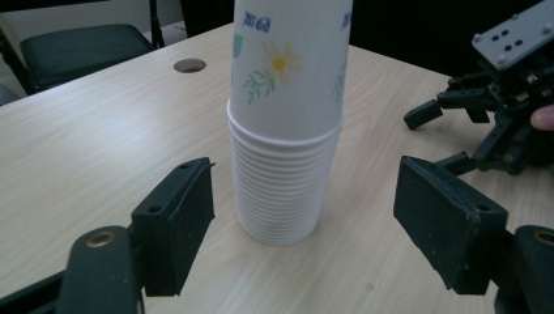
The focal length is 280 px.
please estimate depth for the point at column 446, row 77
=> 45.6 cm
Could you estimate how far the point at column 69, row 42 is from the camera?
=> 100.0 cm
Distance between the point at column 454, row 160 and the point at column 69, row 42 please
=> 123.5 cm
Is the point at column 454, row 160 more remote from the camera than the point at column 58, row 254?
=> Yes
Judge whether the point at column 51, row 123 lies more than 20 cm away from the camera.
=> Yes
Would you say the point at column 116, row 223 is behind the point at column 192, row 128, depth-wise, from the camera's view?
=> No
